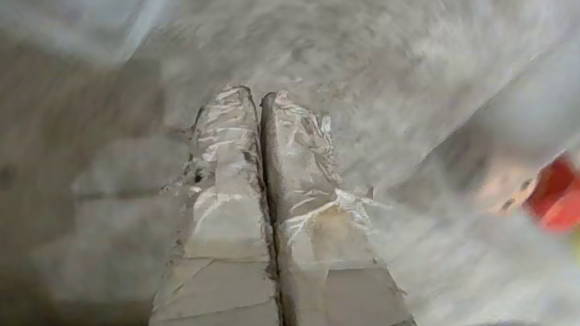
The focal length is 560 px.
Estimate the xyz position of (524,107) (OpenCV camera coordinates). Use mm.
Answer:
(169, -41, 434)

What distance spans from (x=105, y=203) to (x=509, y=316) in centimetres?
49.9

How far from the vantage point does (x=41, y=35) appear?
0.312 meters

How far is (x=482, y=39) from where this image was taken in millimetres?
407

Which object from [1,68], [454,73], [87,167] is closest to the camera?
[1,68]

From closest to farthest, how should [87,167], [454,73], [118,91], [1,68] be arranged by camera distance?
[1,68]
[118,91]
[87,167]
[454,73]

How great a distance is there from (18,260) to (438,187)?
0.355 meters

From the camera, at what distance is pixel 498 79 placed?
436mm

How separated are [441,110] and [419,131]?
0.023m

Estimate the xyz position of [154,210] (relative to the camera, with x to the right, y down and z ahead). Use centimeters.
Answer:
(-10.6, 3.7, 42.7)

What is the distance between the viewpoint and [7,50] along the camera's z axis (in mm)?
312

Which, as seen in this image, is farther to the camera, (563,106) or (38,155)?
(563,106)

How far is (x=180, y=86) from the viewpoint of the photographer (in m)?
0.362

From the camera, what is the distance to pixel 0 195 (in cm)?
37.8

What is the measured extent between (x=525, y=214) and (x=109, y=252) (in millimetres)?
382

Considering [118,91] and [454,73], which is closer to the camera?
[118,91]

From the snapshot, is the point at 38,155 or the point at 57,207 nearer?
the point at 38,155

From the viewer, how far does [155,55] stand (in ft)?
1.121

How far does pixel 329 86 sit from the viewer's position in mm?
395

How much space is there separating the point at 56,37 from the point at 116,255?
20.3 cm

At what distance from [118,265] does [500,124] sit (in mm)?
321

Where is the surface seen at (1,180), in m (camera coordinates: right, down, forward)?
(-0.204, 0.013, 0.370)

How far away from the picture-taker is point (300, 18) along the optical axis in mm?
355
